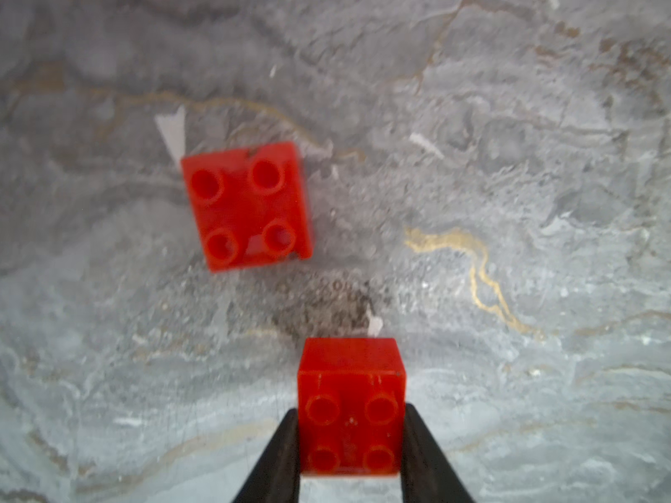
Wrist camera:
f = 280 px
Prompt: Verify: point column 363, row 79 has smaller depth from the camera than point column 646, row 407. Answer in JSON.
Response: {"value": true}

Prompt: Work out how far point column 119, row 276 is from the camera's viewpoint. Give it in millimeters. Answer in JSON.
Response: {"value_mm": 106}

Prompt: Please tell me the depth of point column 437, row 217 as seen from the camera. Give it in millimeters. Answer in JSON.
Response: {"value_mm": 101}

Prompt: What distance separates point column 106, row 153 from the camera? Give it in millimeters. Answer in JSON.
Response: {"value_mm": 96}

Prompt: Give me the range from the camera to point column 218, row 97. Give it in millimeters. Answer in JSON.
Response: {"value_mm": 92}

Prompt: please estimate depth for point column 250, row 56
Give it in millimeters. Answer in JSON.
Response: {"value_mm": 89}

Prompt: Could you tell me how far apart point column 218, row 97 and point column 646, row 407 really are? Give it in millimeters. Answer in JSON.
Response: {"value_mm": 216}

